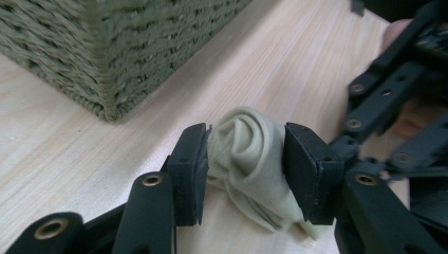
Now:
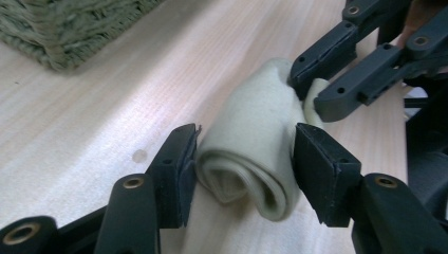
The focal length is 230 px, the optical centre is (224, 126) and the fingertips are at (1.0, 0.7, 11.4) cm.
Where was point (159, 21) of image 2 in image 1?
[187, 75]
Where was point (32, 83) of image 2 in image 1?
[90, 130]
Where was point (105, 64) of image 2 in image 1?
[143, 113]
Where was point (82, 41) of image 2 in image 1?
[128, 97]
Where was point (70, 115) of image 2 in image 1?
[117, 158]
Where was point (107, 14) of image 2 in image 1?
[149, 76]
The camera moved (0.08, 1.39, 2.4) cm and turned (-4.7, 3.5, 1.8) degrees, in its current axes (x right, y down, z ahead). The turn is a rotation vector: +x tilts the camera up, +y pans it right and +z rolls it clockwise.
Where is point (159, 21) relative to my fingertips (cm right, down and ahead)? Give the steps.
Match in image 1: (187, 75)
Lens distortion: small
Corrected for the turn = (187, 75) rotated by (4.7, -3.5, -1.8) degrees = (169, 55)
Disparity in y = 55 - 21 = 34 px
Pixels from centre = 55 - 126 = -71 px
Depth = (focal length * move down - pixels from centre * move ahead) / disparity = (230 * 1.39 - (-71) * 2.4) / 34 = (319.7 - (-170.4)) / 34 = 490.1 / 34 = 14.4 cm
Right of the camera = (x - centre x) * depth / focal length = (159 - 224) * 14.4 / 230 = -4.1 cm
Down from the camera = (y - centre y) * depth / focal length = (21 - 126) * 14.4 / 230 = -6.6 cm
From the fingertips = (right, down, depth) - fingertips = (-4.1, -6.6, 14.4) - (1.0, 0.7, 11.4) = (-5.1, -7.3, 3.0) cm
Between the fingers? no
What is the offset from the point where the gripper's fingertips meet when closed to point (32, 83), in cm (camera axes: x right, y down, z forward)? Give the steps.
Match in image 1: (90, 130)
Lens distortion: small
Corrected for the turn = (90, 130) rotated by (4.7, -3.5, -1.8) degrees = (70, 116)
Disparity in x = 70 - 32 = 38 px
Pixels from centre = 70 - 224 = -154 px
Depth = (focal length * move right - pixels from centre * move ahead) / disparity = (230 * 0.08 - (-154) * 2.4) / 38 = (18.4 - (-369.6)) / 38 = 388 / 38 = 10.2 cm
Right of the camera = (x - centre x) * depth / focal length = (32 - 224) * 10.2 / 230 = -8.5 cm
Down from the camera = (y - centre y) * depth / focal length = (83 - 126) * 10.2 / 230 = -1.9 cm
From the fingertips = (right, down, depth) - fingertips = (-8.5, -1.9, 10.2) - (1.0, 0.7, 11.4) = (-9.5, -2.6, -1.2) cm
Between the fingers? no
